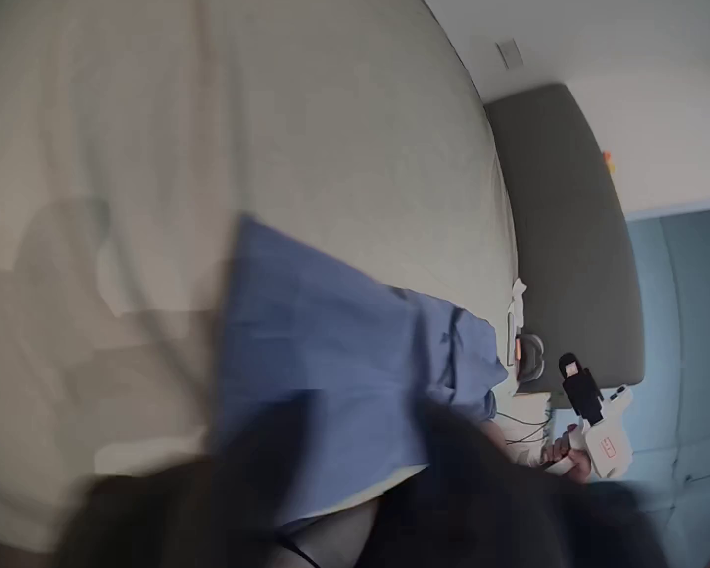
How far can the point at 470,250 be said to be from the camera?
45.4 centimetres

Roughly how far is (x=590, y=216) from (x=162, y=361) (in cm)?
127.3

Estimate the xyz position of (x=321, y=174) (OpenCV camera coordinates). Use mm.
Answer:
(-24, -77, 188)

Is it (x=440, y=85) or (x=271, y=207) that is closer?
(x=271, y=207)

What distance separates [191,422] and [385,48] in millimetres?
462

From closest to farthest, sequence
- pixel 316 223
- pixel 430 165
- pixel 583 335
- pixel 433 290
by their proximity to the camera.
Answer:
1. pixel 316 223
2. pixel 433 290
3. pixel 430 165
4. pixel 583 335

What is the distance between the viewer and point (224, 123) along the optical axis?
0.129 m

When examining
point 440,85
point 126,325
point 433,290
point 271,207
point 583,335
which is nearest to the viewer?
point 126,325

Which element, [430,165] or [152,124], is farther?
[430,165]

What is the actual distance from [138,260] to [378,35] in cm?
42.3

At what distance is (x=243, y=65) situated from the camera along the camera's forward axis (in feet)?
0.449

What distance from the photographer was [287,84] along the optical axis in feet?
0.547

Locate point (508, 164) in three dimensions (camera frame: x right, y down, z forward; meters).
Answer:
(0.714, -0.556, 1.103)

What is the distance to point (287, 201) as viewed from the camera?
6.33 inches

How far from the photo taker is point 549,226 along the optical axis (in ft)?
3.070

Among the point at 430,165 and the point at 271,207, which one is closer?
the point at 271,207

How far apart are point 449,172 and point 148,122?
429mm

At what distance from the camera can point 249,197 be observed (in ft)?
0.463

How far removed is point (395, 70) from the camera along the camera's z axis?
12.66 inches

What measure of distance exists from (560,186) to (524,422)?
966 millimetres

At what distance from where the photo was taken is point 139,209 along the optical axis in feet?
0.312

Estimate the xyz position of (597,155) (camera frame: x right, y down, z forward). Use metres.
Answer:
(1.040, -0.550, 0.820)

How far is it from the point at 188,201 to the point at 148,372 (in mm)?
77
